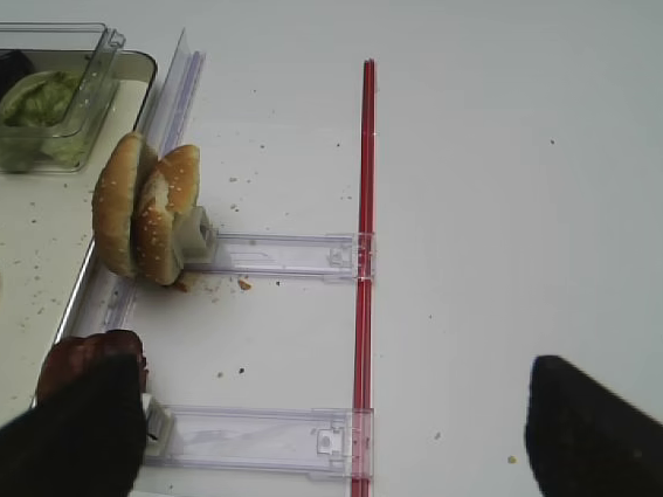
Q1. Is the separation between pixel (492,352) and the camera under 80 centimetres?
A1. yes

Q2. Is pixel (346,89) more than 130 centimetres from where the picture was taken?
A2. no

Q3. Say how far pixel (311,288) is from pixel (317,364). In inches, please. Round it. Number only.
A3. 2

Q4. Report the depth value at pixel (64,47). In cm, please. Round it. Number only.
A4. 50

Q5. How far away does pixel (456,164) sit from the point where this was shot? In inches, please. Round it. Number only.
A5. 18

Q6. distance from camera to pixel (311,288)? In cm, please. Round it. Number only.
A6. 39

